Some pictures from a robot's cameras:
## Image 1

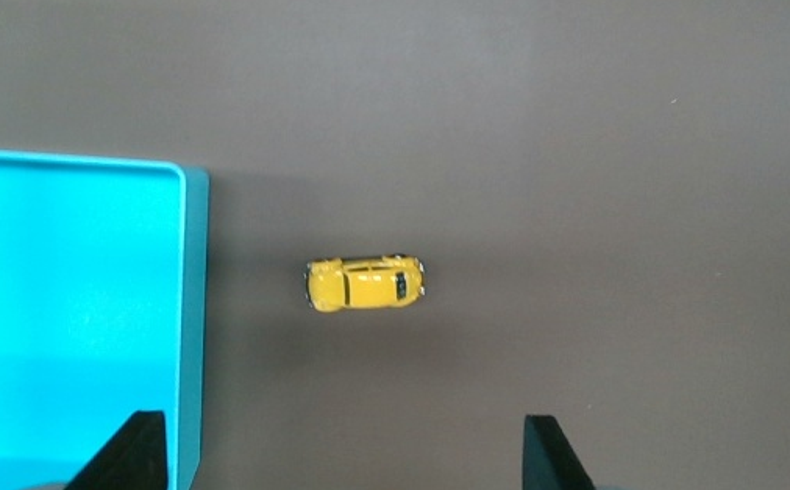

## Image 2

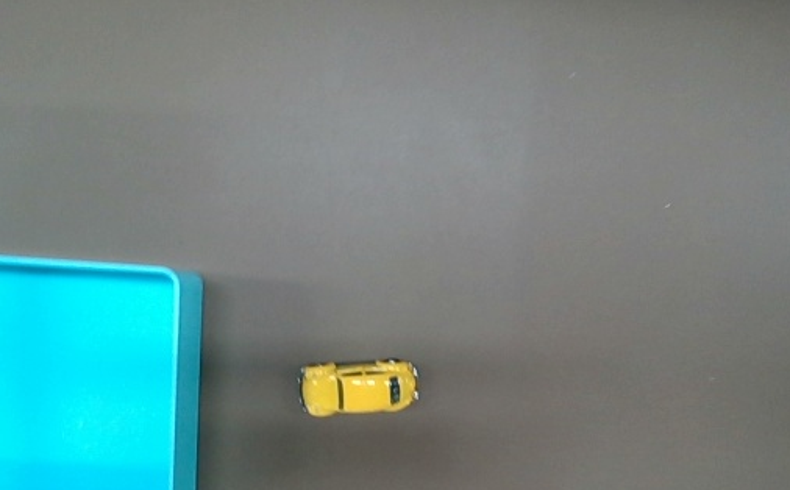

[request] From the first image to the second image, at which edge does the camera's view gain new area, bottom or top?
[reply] Top.
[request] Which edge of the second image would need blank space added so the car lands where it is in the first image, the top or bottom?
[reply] Bottom.
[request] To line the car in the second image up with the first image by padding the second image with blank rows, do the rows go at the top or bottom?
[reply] Bottom.
